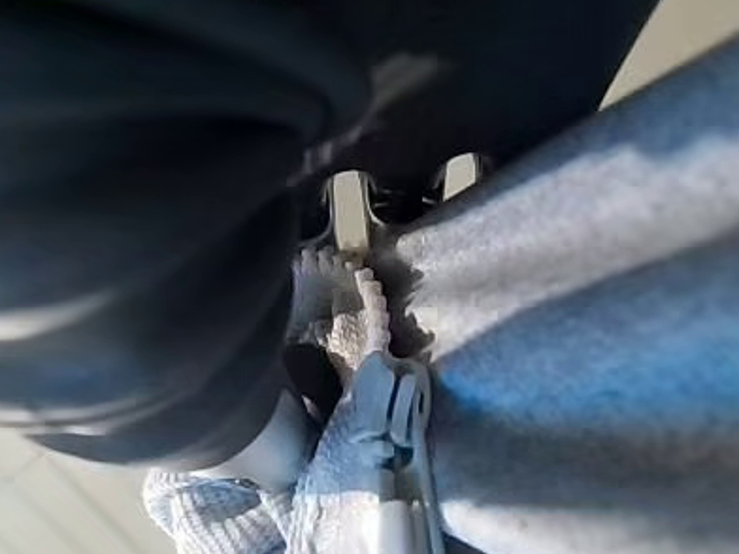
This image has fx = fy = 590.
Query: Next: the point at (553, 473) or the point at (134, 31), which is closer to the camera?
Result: The point at (134, 31)
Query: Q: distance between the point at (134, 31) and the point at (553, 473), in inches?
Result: Around 3 inches
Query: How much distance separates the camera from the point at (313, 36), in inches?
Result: Around 2 inches
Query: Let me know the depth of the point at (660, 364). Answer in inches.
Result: Around 3 inches
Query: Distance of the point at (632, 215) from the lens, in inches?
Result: Around 4 inches
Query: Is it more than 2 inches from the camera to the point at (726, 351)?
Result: Yes
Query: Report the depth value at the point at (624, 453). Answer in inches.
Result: Around 3 inches
